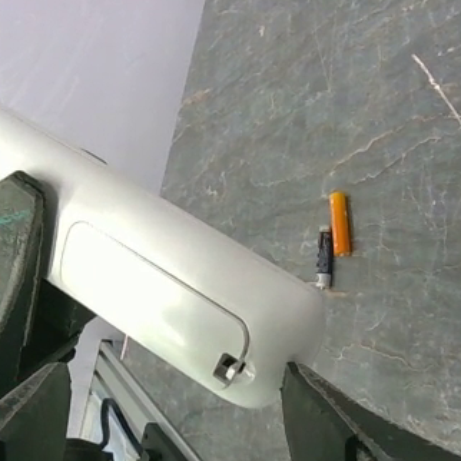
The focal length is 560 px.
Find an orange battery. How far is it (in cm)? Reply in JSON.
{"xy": [338, 199], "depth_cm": 36.8}
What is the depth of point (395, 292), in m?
0.324
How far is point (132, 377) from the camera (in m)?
0.657
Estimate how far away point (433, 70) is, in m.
0.320
